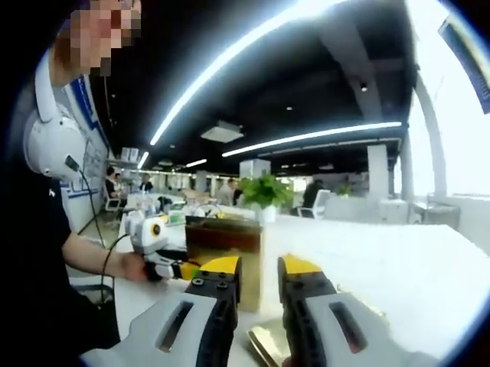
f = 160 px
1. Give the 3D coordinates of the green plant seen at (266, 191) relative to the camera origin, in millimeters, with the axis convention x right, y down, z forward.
(50, 46, 982)
